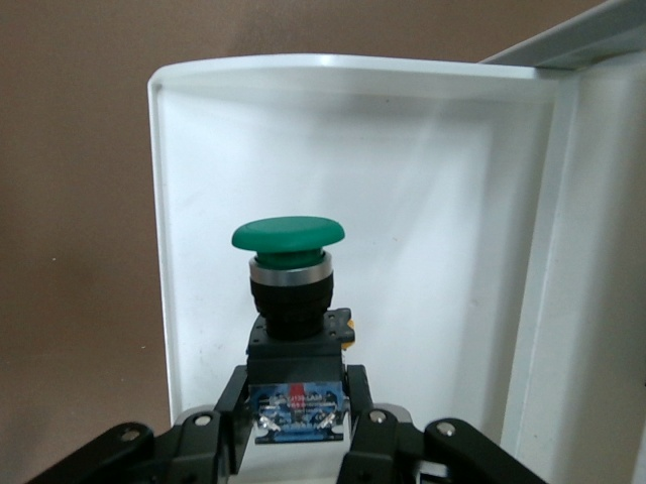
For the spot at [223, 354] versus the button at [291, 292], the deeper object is the spot at [223, 354].
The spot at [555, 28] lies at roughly 15 cm from the camera.
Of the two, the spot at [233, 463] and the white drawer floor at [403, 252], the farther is the white drawer floor at [403, 252].
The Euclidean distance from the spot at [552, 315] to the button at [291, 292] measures 14 cm.
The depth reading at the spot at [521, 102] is 21 cm.
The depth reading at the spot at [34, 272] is 29 cm.
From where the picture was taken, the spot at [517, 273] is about 24 cm away.
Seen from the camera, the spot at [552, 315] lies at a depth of 19 cm.
